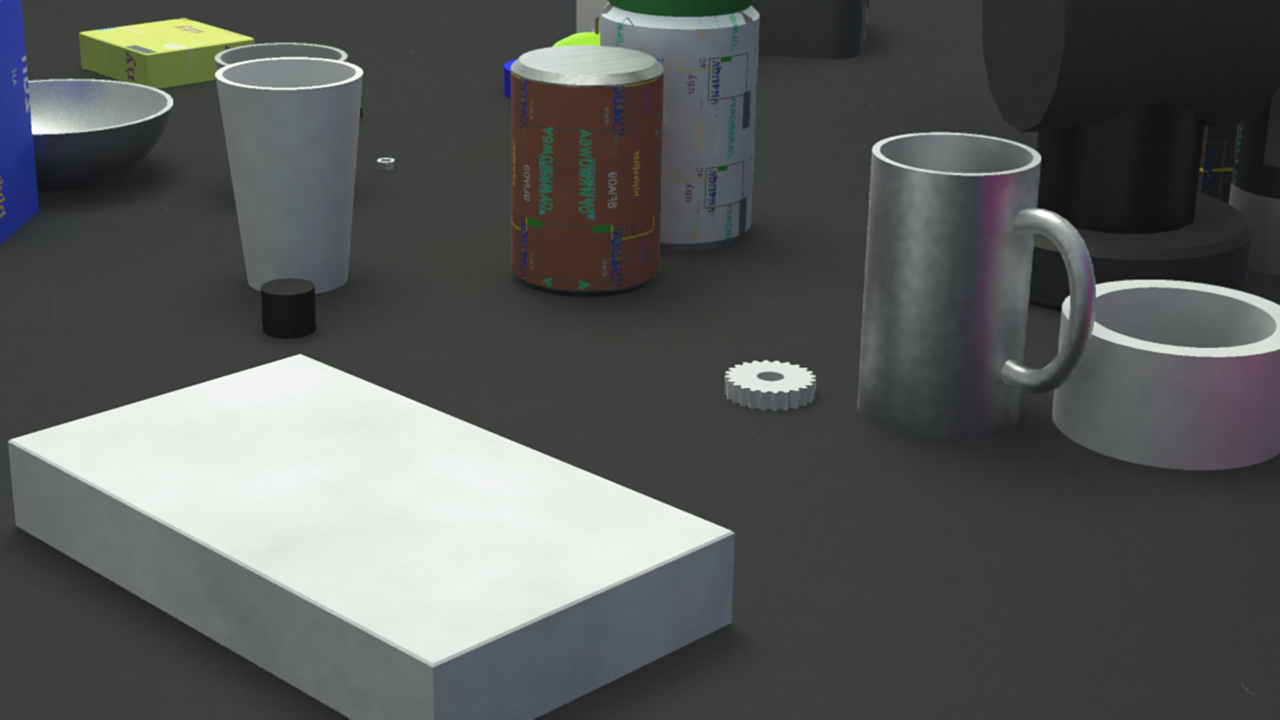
Estimate how far from the lens the mug seen at [959, 287] is.
approx. 0.832 metres

I need the depth offset of the box seen at [158, 52] relative to the cap seen at [288, 308], please.
approx. 0.454 metres

depth of the point at [1271, 377]
approx. 0.828 metres

What's nearer the camera in this picture, the point at [623, 625] or the point at [808, 279]?
the point at [623, 625]

